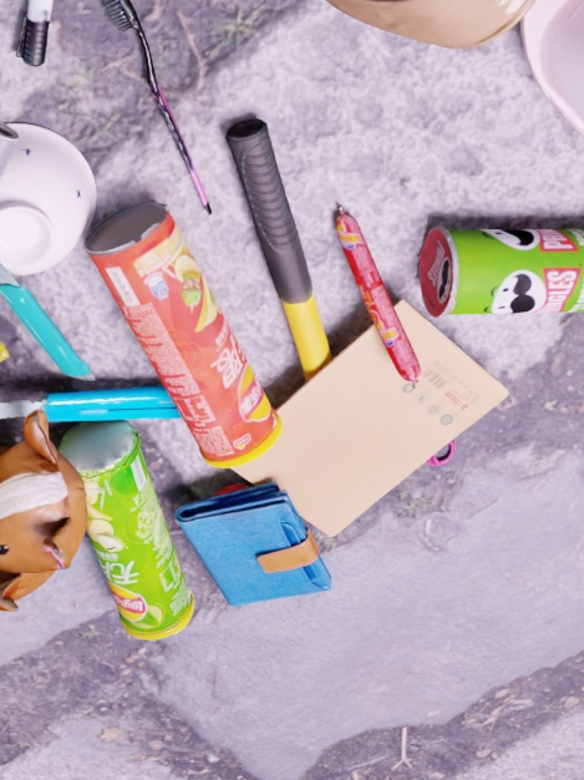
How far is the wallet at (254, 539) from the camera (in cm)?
101.2
